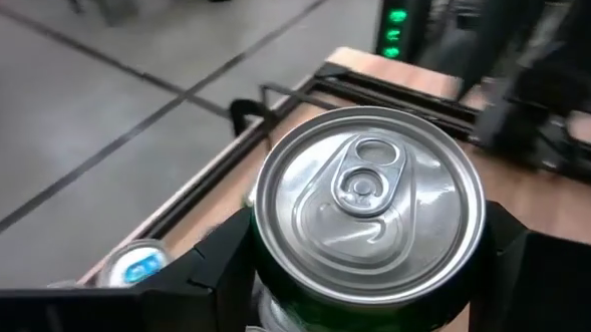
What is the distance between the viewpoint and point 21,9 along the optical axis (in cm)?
317.7

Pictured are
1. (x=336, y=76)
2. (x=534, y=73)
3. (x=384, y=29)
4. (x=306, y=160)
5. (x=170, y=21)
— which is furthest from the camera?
(x=170, y=21)

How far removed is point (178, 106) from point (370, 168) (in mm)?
2157

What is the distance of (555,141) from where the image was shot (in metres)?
0.50

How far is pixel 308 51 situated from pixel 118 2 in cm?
215.6

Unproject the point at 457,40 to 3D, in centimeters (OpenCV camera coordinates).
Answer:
(112.3, -87.3, 226.7)

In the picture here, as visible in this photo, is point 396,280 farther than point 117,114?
No

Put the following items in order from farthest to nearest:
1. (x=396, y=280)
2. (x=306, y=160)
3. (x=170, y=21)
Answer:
(x=170, y=21) > (x=306, y=160) > (x=396, y=280)

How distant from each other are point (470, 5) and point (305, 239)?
105.67 inches

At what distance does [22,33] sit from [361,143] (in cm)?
386.7

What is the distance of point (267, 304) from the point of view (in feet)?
0.74

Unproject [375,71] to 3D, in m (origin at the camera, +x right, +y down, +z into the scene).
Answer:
(0.171, -0.202, 0.697)

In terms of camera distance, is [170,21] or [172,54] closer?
[172,54]

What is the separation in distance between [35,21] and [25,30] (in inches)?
7.09

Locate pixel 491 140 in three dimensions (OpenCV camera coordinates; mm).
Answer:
(313, -40, 523)

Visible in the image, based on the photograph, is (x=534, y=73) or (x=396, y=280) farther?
(x=534, y=73)

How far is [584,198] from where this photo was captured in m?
0.48

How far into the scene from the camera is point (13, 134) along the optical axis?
6.372ft

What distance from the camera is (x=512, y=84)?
45.4 cm

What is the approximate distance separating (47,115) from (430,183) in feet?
8.47

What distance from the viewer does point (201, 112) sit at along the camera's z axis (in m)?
2.01

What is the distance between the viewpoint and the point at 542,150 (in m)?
0.50

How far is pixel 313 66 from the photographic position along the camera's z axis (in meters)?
2.32
